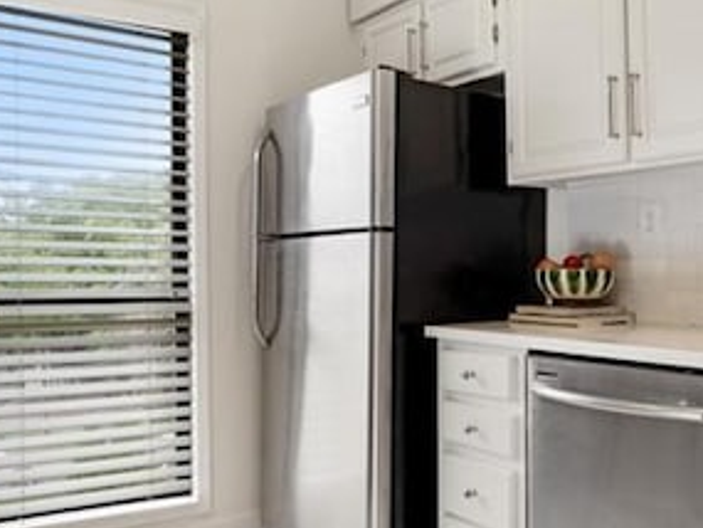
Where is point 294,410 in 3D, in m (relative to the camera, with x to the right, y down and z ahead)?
(-0.21, 0.55, 2.94)

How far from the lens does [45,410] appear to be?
2852 mm

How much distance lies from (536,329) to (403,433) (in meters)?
0.56

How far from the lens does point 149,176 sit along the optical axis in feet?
10.0

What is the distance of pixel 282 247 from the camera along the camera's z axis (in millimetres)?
3013

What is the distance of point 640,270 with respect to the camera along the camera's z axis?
2608 mm

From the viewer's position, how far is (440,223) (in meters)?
2.67

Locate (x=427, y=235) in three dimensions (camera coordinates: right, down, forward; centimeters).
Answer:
(26, -9, 264)

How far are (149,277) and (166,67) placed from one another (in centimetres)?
81

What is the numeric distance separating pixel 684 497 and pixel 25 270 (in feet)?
7.33

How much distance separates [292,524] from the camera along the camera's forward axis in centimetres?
297

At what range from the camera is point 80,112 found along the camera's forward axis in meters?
2.93

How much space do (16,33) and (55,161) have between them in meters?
0.45

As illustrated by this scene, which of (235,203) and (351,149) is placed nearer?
(351,149)

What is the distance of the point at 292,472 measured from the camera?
296 centimetres

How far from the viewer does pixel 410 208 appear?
2600 millimetres

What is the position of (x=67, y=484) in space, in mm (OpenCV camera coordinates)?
(-1012, 795, 2884)

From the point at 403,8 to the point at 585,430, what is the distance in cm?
192

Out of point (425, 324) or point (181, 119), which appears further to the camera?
point (181, 119)

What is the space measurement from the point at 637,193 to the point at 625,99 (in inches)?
18.6
